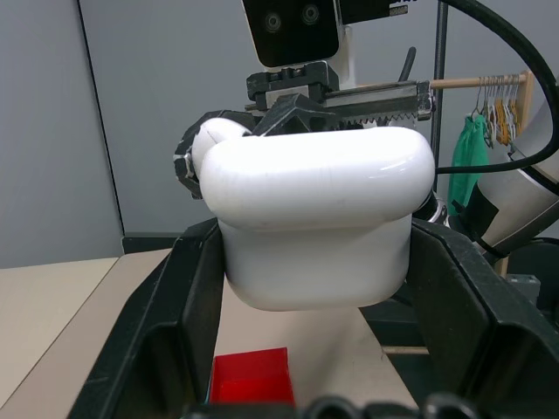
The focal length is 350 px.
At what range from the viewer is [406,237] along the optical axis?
86 millimetres

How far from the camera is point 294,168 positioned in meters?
0.070

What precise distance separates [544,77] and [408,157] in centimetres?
15.3

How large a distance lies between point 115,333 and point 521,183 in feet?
1.076

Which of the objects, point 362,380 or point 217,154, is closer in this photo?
point 217,154

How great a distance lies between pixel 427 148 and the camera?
74 millimetres

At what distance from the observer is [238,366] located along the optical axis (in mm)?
333

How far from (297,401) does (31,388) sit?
0.906 feet

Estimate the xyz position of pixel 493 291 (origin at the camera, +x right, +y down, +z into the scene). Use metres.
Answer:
(0.038, 0.014, 0.062)

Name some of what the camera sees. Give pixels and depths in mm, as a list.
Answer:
- glossy white rounded earbud case (318, 223): 75 mm

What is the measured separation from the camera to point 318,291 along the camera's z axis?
89 millimetres

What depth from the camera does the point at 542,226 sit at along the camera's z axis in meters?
0.298

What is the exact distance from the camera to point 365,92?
0.157 m

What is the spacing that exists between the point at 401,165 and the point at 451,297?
0.093 feet

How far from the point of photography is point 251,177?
0.230 feet

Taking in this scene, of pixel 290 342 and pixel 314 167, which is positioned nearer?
pixel 314 167

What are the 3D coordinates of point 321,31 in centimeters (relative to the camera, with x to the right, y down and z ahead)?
(1.8, -8.1, 15.3)

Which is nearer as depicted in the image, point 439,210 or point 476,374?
point 476,374
